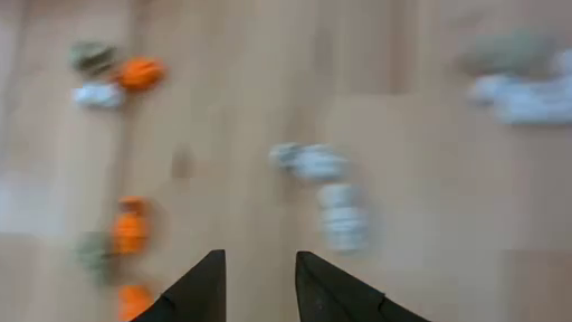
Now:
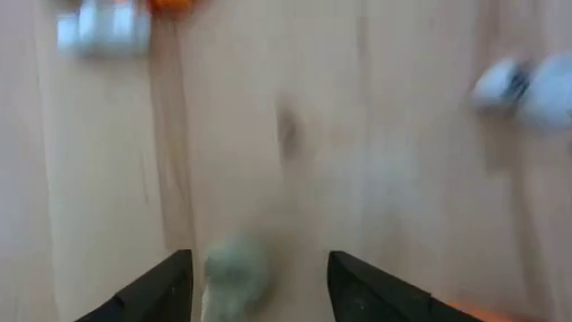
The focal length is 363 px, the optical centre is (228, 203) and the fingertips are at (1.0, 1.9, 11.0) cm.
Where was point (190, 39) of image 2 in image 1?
[144, 107]
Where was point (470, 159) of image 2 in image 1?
[267, 194]
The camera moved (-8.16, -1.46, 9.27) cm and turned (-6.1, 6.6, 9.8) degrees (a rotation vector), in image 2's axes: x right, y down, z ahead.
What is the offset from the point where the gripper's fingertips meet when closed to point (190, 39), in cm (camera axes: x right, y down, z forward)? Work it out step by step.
Match in image 1: (144, 107)
Lens distortion: small
Without the rotation = (144, 107) rotated by (6.1, -6.6, -9.8) degrees = (75, 81)
Shift in x = 75 − 190 = -115 px
Pixels from centre = 75 − 228 = -153 px
Depth = (focal length × move right − pixels from centre × move ahead) ÷ shift = (363 × (-8.16) − (-153) × 9.27) ÷ (-115) = (-2962.08 − (-1418.31)) ÷ (-115) = -1543.77 ÷ (-115) = 13.4 cm
Right of the camera = (x − centre x) × depth ÷ focal length = (190 − 228) × 13.4 ÷ 363 = -1.4 cm
Down from the camera = (y − centre y) × depth ÷ focal length = (39 − 203) × 13.4 ÷ 363 = -6.1 cm
Offset = (right, down, depth) − fingertips = (-1.4, -6.1, 13.4) − (1.0, 1.9, 11.0) = (-2.4, -8.0, 2.4) cm
Between the fingers? no
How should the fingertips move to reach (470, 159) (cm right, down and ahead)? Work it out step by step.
Match in image 1: (267, 194)
Lens distortion: small
Without the rotation = (267, 194) rotated by (6.1, -6.6, -9.8) degrees = (220, 152)
Shift in x = 220 − 470 = -250 px
Pixels from centre = 220 − 228 = -8 px
Depth = (focal length × move right − pixels from centre × move ahead) ÷ shift = (363 × (-8.16) − (-8) × 9.27) ÷ (-250) = (-2962.08 − (-74.16)) ÷ (-250) = -2887.92 ÷ (-250) = 11.6 cm
Right of the camera = (x − centre x) × depth ÷ focal length = (470 − 228) × 11.6 ÷ 363 = 7.7 cm
Down from the camera = (y − centre y) × depth ÷ focal length = (159 − 203) × 11.6 ÷ 363 = -1.4 cm
Offset = (right, down, depth) − fingertips = (7.7, -1.4, 11.6) − (1.0, 1.9, 11.0) = (6.7, -3.3, 0.6) cm
Between the fingers? no
